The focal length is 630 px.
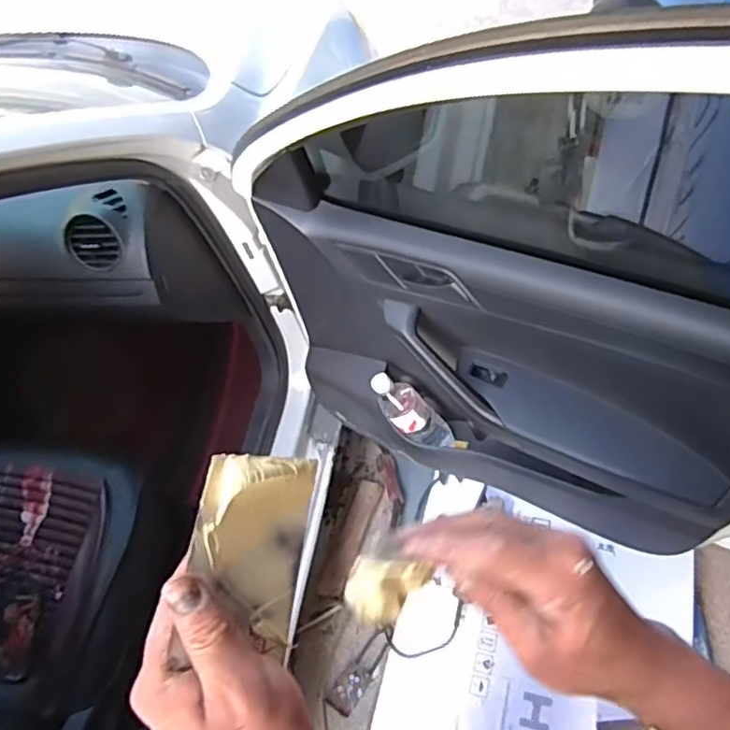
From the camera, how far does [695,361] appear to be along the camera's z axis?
70.8 centimetres

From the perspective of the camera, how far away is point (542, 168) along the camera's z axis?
1372mm

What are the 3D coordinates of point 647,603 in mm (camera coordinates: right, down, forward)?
(700, 586, 1488)

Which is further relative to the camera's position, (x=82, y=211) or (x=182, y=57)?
(x=182, y=57)

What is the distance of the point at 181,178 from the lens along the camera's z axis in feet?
3.489

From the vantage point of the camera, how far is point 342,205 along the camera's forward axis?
0.926 meters

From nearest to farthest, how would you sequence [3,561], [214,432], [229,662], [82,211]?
[229,662]
[82,211]
[3,561]
[214,432]

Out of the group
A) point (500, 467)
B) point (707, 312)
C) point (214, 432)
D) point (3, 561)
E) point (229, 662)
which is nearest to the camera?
point (229, 662)

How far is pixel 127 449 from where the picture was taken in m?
1.442

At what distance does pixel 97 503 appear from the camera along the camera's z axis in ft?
3.962

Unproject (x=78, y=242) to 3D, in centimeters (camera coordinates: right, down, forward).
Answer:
(-44.2, -19.1, 101.9)

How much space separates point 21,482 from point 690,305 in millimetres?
1230

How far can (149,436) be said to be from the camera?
1.474m

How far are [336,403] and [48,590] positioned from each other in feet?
2.072

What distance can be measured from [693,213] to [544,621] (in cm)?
111.0

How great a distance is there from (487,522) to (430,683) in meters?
1.212

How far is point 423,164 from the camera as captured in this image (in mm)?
1170

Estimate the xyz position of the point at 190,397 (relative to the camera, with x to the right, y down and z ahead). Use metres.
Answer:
(-0.413, 0.079, 1.540)

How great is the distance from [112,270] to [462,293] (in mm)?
561

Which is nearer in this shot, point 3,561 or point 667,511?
point 667,511

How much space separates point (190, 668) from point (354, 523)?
4.398 feet

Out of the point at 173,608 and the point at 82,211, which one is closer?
the point at 173,608

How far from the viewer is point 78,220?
997mm
